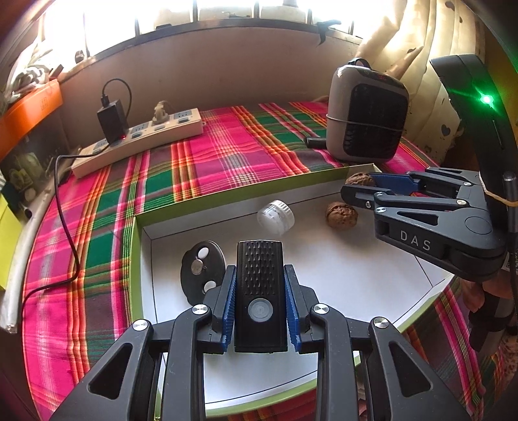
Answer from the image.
(1) If the ribbed cap at pixel (275, 216) rolls and bumps the white power strip at pixel (139, 139), does the white power strip at pixel (139, 139) get pushed right or left as the camera sees it?
Solution: left
(2) If the image were flipped only top to bottom, which side of the white power strip at pixel (139, 139) would the walnut at pixel (341, 215) be on, right or left?
Solution: right
(3) If the camera image is displayed rotated a half-turn, which side, right or left, would the walnut at pixel (341, 215) be on relative to the round button at pixel (260, 310)?
Solution: left
(4) Ranking the objects by how close they appear to the image's bottom edge, closest first, does the walnut at pixel (341, 215) rank above the round button at pixel (260, 310)?
Solution: no
(5) If a function returns true when its first argument is farther from the camera, does `check(the white power strip at pixel (139, 139), the round button at pixel (260, 310))` return true?
Solution: yes
(6) Suppose the picture is drawn on a screen starting at its bottom row. Which shows up first, the walnut at pixel (341, 215) or the round button at pixel (260, 310)?
Solution: the round button
